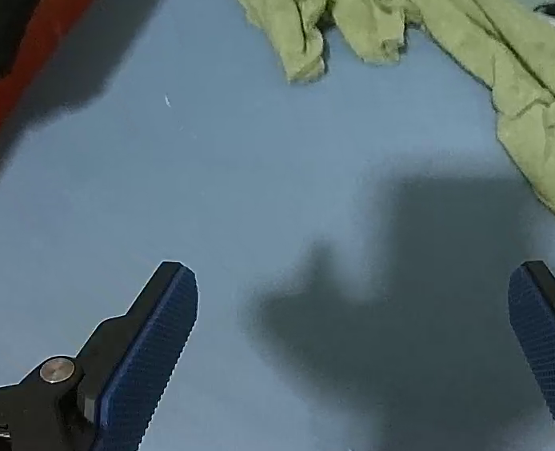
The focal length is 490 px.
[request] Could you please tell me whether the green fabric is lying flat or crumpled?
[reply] Crumpled
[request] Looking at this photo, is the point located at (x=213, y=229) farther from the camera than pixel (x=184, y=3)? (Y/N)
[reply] N
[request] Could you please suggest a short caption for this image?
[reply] Open gripper above a blue-grey surface with a green cloth
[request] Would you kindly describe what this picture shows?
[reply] Two black gripper fingers with ridged blue pads are held open above a blue-grey surface, with a wrinkled yellow-green cloth at the upper right, part of a red object in the upper left corner and dark shadows on the surface.
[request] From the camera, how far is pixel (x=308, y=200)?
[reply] 30.5 centimeters
